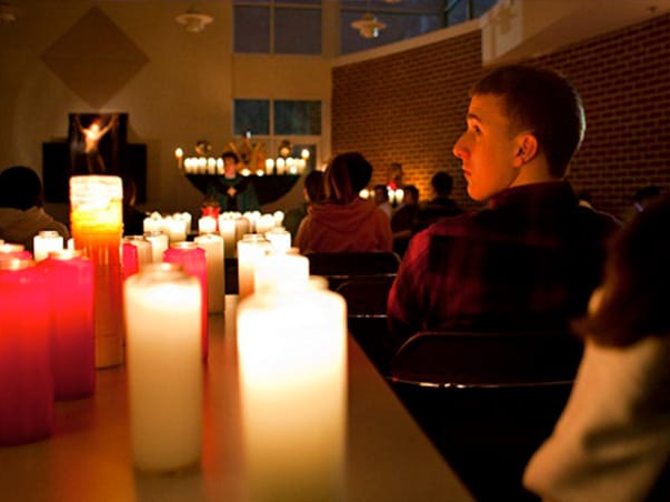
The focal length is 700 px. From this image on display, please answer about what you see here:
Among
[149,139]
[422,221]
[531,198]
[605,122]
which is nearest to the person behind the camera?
[531,198]

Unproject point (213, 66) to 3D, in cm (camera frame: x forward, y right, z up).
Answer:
(1193, -205, 314)

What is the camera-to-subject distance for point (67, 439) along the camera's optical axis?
0.93 meters

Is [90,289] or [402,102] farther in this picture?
[402,102]

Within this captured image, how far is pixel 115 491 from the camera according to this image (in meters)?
0.77

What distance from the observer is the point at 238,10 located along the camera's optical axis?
12.3 m

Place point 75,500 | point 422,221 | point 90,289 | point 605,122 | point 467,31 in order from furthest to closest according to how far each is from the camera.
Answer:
point 467,31 → point 605,122 → point 422,221 → point 90,289 → point 75,500

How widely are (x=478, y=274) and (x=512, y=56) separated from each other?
7732mm

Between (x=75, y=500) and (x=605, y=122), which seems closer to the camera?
(x=75, y=500)

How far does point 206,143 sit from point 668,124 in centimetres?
685

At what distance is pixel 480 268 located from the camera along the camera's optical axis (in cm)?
150

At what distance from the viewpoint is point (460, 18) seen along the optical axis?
1195 cm

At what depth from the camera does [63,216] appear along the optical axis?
11726 mm

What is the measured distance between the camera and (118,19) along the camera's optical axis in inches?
458

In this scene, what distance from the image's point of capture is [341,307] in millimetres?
684

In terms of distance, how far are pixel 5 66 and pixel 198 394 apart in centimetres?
1202

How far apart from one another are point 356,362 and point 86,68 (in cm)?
1147

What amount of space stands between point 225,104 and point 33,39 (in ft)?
10.4

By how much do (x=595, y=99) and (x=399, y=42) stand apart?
4.28 meters

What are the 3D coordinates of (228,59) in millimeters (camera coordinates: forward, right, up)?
(11976, -1815, 3263)

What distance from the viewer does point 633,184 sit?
696 centimetres

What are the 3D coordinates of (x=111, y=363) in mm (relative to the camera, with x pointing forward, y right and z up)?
(1270, -402, -203)

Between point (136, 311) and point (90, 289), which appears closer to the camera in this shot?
point (136, 311)
